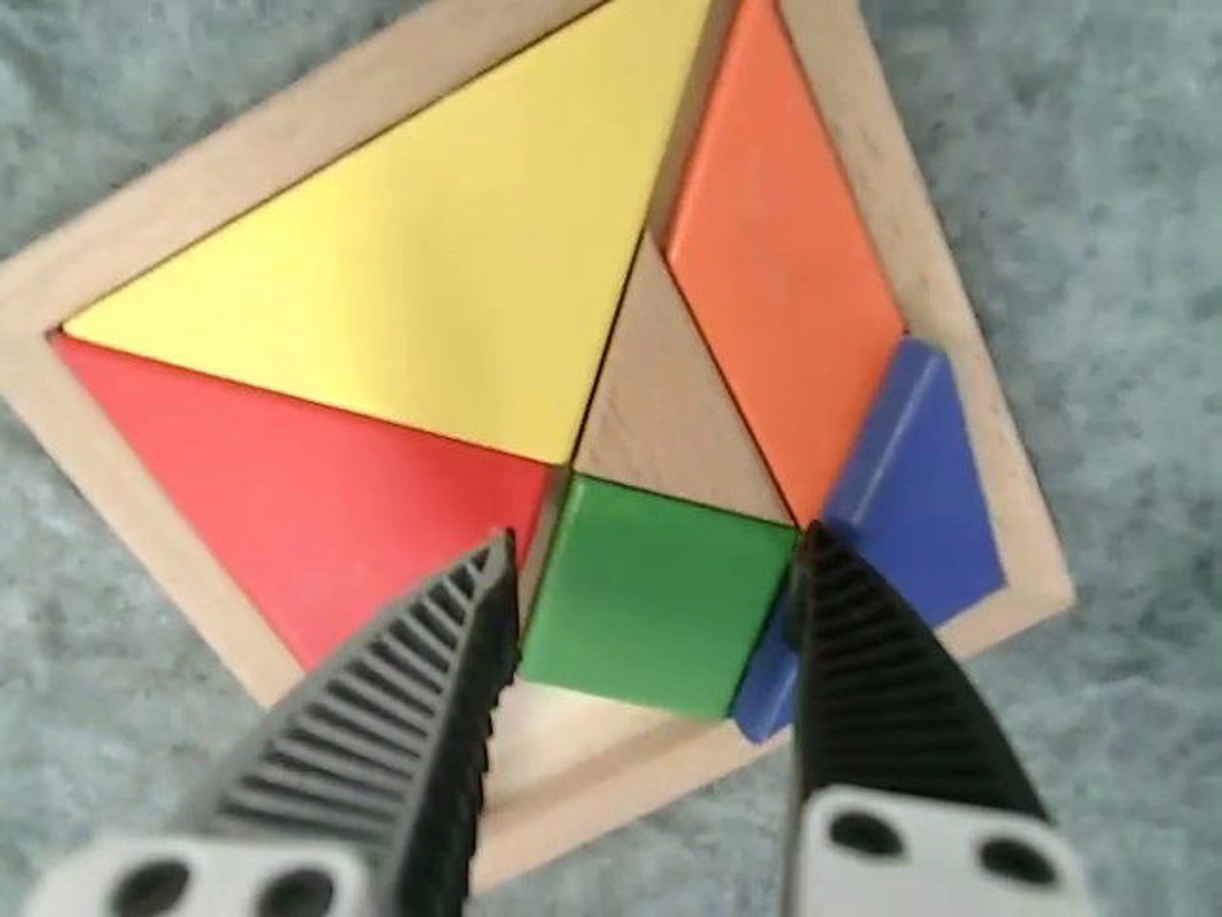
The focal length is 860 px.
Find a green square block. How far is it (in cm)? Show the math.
Pixel: (657, 618)
Edges: (545, 575), (760, 629)
Span in the image = √((760 - 545)² + (629 - 575)²) = 222 px
Actual span ≈ 3.2 cm
Depth = focal length × actual span / span in the image = 860 × 3.2 / 222 = 12.4 cm
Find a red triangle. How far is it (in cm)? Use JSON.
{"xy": [287, 488], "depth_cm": 11.8}
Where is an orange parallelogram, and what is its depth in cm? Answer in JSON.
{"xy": [776, 268], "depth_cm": 10.9}
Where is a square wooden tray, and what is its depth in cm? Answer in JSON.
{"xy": [884, 174], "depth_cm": 10.5}
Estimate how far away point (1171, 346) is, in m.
0.117
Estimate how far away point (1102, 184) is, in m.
0.110
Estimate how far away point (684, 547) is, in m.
0.120
